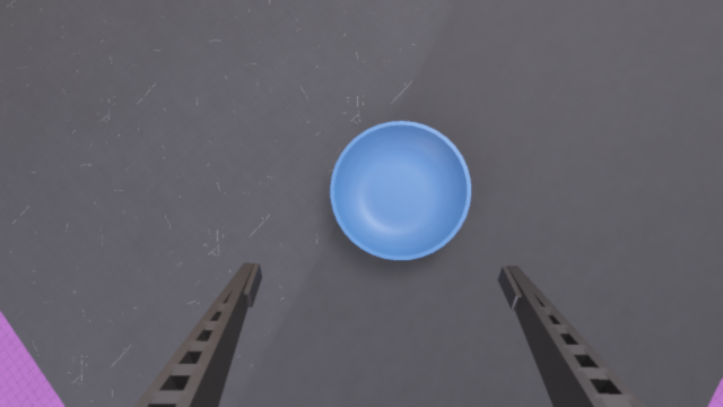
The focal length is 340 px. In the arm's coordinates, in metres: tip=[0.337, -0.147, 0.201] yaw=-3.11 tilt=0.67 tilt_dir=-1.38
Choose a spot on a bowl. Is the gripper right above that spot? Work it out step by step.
Bowl: pixel (400, 190)
Where the gripper would land, going straight down: (389, 254)
Error right in the image ≈ 0.008 m
Error up in the image ≈ 0.053 m
Image right, in the arm's axes = (cos(yaw), sin(yaw)) = (cos(-3.11), sin(-3.11)) = (-1.000, -0.032)
Image up, in the arm's axes = (-sin(yaw), cos(yaw)) = (0.032, -1.000)
Move = error right * image right + error up * image up = 0.008 * (-1.000, -0.032) + 0.053 * (0.032, -1.000) = (-0.006, -0.053) m
Target = tip + move = (0.337, -0.147) + (-0.006, -0.053) = (0.331, -0.200) m
Distance to move = sqrt((-0.006)^2 + (-0.053)^2) = 0.053 m
Lined up (within 0.02 m)? 0.053 >= 0.02, so no
